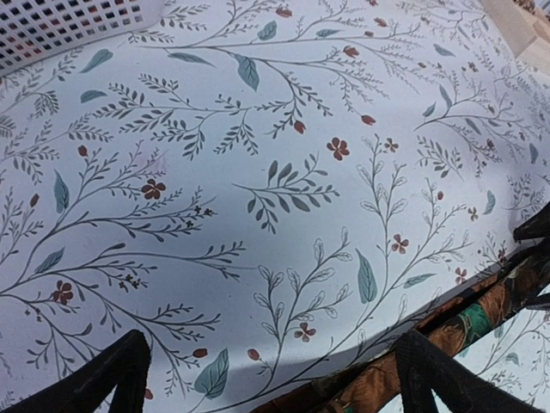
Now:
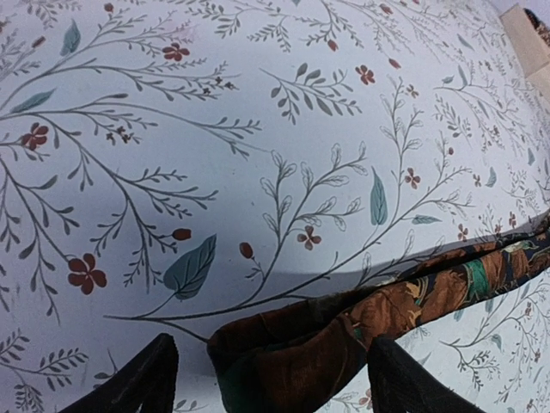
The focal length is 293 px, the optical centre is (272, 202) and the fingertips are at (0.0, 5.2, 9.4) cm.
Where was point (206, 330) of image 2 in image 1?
out of view
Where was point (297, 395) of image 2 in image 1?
out of view
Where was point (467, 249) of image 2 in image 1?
[464, 294]
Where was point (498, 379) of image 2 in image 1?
[519, 390]
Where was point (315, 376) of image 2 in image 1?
out of view
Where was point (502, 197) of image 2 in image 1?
[503, 217]
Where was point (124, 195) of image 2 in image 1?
[148, 331]
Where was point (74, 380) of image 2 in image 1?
out of view
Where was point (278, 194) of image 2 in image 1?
[271, 304]
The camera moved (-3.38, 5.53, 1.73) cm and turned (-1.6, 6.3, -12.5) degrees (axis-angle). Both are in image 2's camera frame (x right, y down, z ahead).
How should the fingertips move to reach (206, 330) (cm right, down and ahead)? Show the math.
In image 1: out of view, so can't triangulate
Depth ≈ 12.2 cm
Right of the camera ≈ -3.0 cm
Down from the camera ≈ 5.8 cm
From the fingertips = (right, down, depth) - fingertips = (-3.0, 5.8, 12.2) - (0.0, 5.2, 9.4) = (-3.0, 0.6, 2.8) cm
Between the fingers? no
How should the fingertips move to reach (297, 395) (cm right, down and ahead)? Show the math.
In image 1: out of view, so can't triangulate
Depth ≈ 8.5 cm
Right of the camera ≈ 0.9 cm
Down from the camera ≈ 6.6 cm
From the fingertips = (right, down, depth) - fingertips = (0.9, 6.6, 8.5) - (0.0, 5.2, 9.4) = (0.9, 1.4, -0.9) cm
Between the fingers? yes
